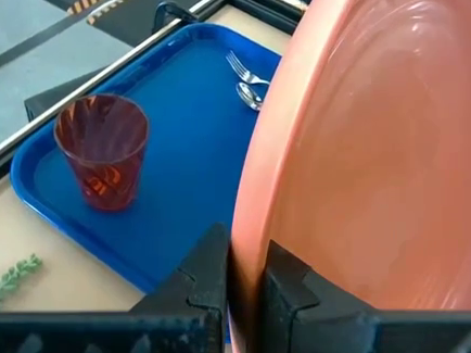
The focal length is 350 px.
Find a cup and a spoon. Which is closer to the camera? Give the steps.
Cup: at (102, 124), depth ≈ 38.9 cm
Spoon: at (246, 92), depth ≈ 59.1 cm
Comparison: 38.9 < 59.1
Closer: cup
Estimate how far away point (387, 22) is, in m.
0.112
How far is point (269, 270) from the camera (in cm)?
7.3
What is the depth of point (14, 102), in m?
1.739
